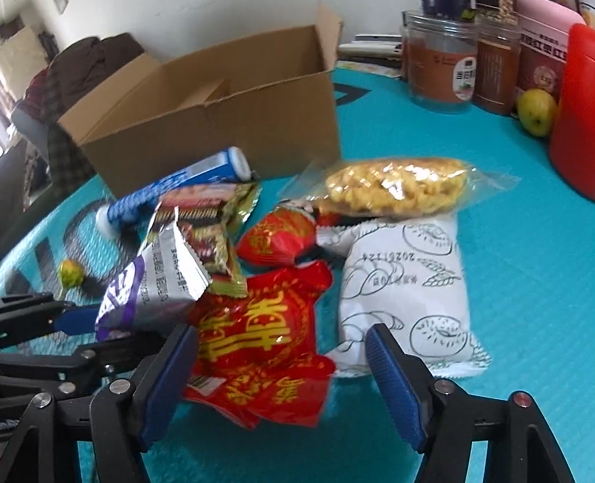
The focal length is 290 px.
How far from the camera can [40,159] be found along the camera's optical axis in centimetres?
115.0

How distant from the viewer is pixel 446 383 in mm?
72

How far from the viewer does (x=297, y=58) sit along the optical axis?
0.350 meters

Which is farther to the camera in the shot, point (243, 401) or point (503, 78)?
point (503, 78)

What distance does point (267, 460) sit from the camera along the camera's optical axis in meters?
0.113

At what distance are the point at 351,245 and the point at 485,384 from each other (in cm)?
10.5

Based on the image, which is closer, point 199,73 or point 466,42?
point 466,42

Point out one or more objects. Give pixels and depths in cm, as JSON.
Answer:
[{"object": "teal foam mat", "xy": [525, 304], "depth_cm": 13.4}, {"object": "white printed pouch", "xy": [407, 285], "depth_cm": 12.0}]

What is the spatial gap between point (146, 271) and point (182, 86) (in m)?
0.372

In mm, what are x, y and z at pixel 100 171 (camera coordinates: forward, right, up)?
(227, -186, 68)

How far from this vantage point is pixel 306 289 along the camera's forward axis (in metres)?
0.145

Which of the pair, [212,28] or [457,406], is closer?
[457,406]

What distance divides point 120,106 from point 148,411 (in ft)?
1.064

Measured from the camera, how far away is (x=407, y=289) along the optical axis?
119mm

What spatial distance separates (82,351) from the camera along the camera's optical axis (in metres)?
0.100

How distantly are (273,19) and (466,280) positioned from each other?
654 mm

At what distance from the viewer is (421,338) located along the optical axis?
0.110 meters

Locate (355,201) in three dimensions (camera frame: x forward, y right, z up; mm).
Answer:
(151, 30, 21)
